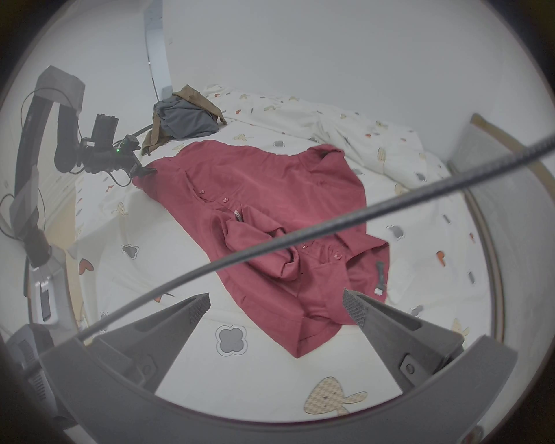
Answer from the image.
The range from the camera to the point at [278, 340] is 15.6 cm.
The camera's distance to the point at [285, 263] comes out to 17.9 cm.
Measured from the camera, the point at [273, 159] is 41.2 cm away.
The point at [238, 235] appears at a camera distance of 22.9 cm.
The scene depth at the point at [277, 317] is 16.2 cm.
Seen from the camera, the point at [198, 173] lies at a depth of 37.5 cm.
